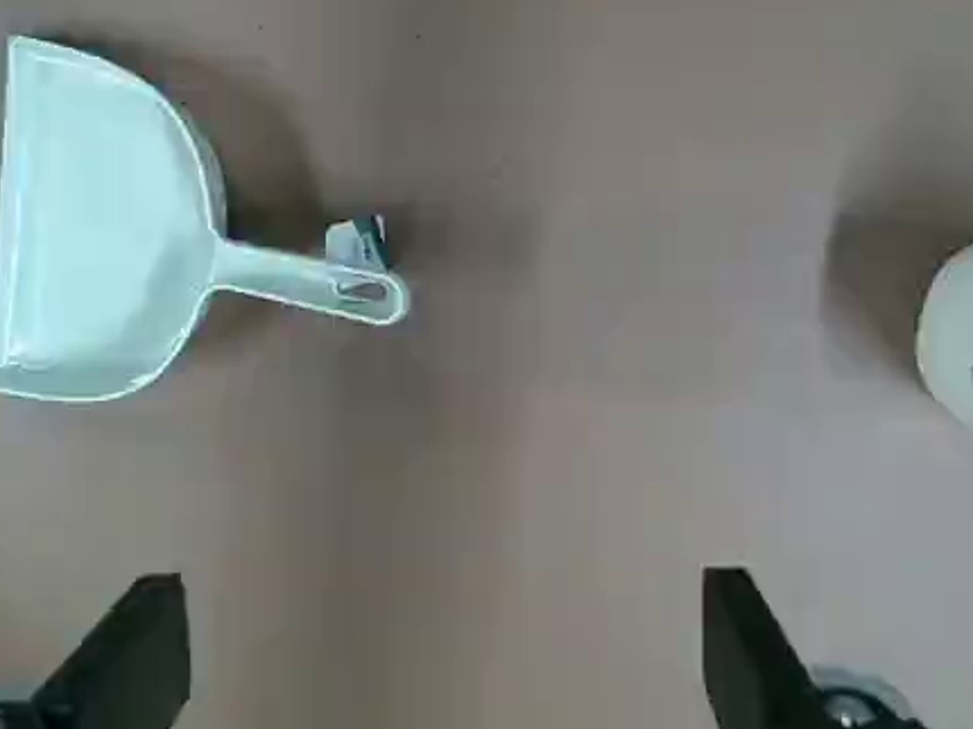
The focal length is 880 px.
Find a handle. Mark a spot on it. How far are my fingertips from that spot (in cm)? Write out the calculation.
Where the fingertips would meet: at (452, 575), depth ≈ 15.6 cm
Handle: at (304, 281), depth ≈ 51.2 cm
Forward = object depth - fingertip depth = 51.2 - 15.6 = 35.6 cm
Right of the fingertips ≈ -10.6 cm
Down from the fingertips ≈ -4.7 cm
Distance = sqrt(forward^2 + right^2 + down^2) = sqrt(35.6^2 + (-10.6)^2 + (-4.7)^2) = 37.4 cm
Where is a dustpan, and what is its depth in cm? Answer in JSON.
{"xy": [114, 247], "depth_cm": 58.6}
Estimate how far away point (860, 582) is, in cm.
61.5
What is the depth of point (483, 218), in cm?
58.1
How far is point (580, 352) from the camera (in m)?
0.593
